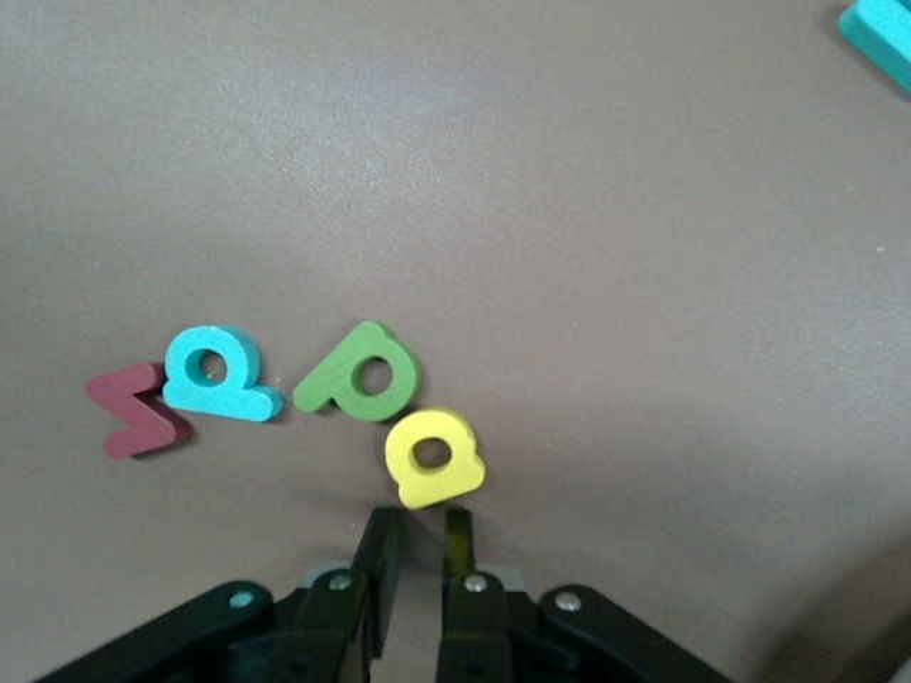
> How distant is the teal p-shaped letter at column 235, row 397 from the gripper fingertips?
6.9 centimetres
